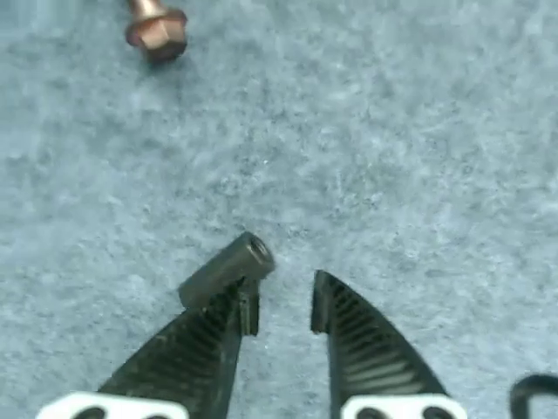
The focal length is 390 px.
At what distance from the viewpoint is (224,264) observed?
141 mm

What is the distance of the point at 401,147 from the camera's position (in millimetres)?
140

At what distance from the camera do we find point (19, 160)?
14.6 cm

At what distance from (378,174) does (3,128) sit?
5.43 inches

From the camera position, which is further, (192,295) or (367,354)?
(192,295)

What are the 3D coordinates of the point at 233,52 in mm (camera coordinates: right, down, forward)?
(-19, -53, 134)

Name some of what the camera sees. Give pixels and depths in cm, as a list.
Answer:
- dark sleeve (226,271): 14.1 cm

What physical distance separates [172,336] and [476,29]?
5.16 inches

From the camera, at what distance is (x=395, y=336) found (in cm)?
9.8

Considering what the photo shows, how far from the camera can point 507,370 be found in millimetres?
159

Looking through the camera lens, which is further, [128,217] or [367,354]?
[128,217]

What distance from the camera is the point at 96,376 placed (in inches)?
6.61

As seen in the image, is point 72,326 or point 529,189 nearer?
point 529,189

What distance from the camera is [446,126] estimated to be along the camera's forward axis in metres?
0.138

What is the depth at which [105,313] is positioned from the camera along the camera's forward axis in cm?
16.0

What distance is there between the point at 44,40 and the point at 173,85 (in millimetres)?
47

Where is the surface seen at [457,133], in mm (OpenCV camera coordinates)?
(59, -27, 138)

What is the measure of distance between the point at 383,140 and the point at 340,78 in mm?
26
